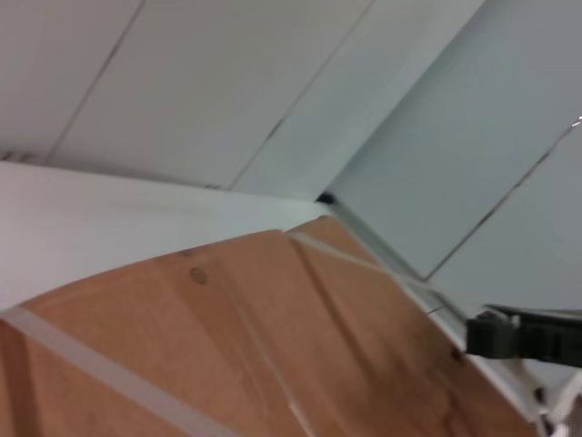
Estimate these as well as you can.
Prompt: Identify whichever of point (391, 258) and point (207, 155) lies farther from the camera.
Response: point (391, 258)

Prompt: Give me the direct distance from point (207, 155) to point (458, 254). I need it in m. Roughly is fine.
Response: 0.61 meters

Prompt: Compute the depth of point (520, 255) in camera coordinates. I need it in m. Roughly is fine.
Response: 1.16 meters

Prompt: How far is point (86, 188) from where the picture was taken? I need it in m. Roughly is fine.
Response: 0.77 meters

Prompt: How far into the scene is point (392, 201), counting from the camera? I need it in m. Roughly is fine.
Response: 1.30 meters

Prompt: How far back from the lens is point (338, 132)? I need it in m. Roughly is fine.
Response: 1.17 meters

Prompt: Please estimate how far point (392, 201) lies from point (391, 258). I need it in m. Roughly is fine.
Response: 0.13 meters

